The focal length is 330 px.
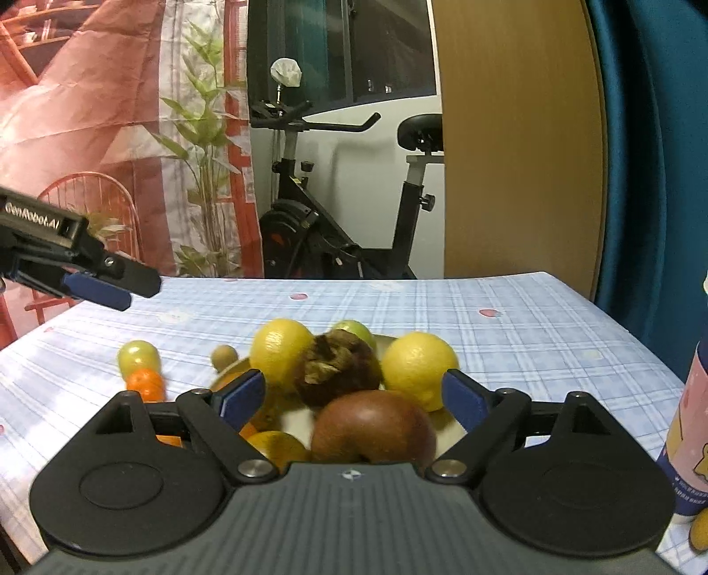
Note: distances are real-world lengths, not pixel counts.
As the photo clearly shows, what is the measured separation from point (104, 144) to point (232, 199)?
55.1 cm

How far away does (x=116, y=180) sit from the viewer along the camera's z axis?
2.670 ft

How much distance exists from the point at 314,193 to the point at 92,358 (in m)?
1.37

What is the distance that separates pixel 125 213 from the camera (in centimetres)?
86.7

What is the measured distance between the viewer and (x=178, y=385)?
278 millimetres

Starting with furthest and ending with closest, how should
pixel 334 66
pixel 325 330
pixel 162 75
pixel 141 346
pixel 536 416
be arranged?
pixel 334 66 → pixel 162 75 → pixel 325 330 → pixel 141 346 → pixel 536 416

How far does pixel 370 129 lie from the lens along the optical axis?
129.0 centimetres

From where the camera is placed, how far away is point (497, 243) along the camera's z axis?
57.5 centimetres

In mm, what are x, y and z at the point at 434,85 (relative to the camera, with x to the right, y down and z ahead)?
(363, -841, 1158)

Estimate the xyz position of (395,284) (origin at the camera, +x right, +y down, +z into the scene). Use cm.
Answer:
(7.5, -0.7, 51.4)

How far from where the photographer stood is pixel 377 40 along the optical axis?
126.9 cm

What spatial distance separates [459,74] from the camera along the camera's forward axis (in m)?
0.50

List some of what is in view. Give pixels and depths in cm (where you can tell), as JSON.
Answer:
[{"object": "checked blue tablecloth", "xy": [509, 319], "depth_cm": 36.5}, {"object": "exercise bike", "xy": [336, 230]}, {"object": "tangerine", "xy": [146, 384], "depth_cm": 22.5}, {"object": "green fruit", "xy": [354, 330]}, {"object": "dark brown fruit", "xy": [339, 372], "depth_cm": 19.2}, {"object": "red-brown apple", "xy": [374, 427]}]

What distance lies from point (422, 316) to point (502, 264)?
0.941 feet

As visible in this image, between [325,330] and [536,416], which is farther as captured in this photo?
[325,330]

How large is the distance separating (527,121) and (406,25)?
116.2cm

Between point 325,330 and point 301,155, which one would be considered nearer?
point 325,330

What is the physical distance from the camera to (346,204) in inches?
58.34
